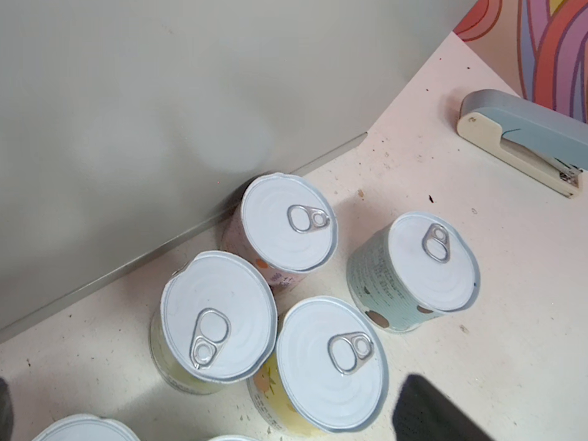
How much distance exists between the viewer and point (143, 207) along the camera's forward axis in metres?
0.232

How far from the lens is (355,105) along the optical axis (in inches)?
13.28

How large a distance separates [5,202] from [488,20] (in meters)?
0.694

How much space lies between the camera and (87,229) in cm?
20.6

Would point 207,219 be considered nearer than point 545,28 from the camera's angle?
Yes

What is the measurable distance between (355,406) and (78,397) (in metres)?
0.174

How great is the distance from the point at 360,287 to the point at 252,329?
127 millimetres

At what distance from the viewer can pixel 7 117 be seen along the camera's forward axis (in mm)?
110

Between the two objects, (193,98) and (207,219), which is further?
(207,219)

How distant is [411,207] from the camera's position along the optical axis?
45.1cm

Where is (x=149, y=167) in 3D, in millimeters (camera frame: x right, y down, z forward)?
(-72, -25, 197)

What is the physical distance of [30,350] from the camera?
262 millimetres

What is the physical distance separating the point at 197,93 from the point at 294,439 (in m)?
0.241

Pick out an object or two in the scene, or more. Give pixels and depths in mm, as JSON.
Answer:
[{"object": "stapler", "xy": [540, 138], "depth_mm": 503}]

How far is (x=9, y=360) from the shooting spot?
254 millimetres

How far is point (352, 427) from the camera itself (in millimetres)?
274

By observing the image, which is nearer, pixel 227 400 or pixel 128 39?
pixel 128 39

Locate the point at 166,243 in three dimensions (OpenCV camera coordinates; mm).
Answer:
(-99, 17, 314)
